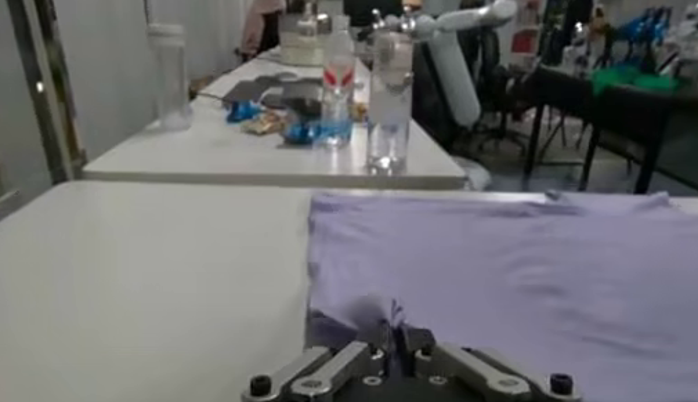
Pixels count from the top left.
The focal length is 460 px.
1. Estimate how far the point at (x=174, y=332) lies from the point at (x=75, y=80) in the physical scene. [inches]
83.9 inches
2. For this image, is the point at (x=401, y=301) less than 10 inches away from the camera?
No
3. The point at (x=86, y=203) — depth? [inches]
22.2 inches
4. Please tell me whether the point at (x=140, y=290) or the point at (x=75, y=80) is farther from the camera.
The point at (x=75, y=80)
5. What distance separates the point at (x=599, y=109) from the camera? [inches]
97.8 inches
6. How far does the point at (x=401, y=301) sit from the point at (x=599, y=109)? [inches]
100.6 inches
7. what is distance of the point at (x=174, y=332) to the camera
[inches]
13.6 inches
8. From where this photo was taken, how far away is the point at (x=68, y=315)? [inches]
14.1 inches
